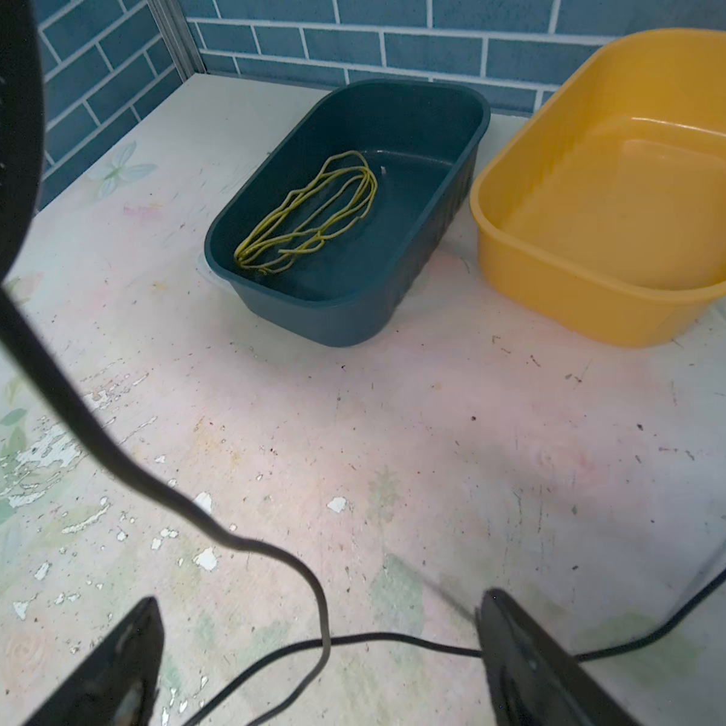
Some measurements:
Query: Suppose the yellow bin at (647, 190) gets flicked horizontally so it crosses the whole picture before leaving. Does it go left or right?
Result: left
Query: Someone directly in front of the camera, looking back at it, wants to face the yellow bin at (647, 190). Should they turn right or left?
Result: left
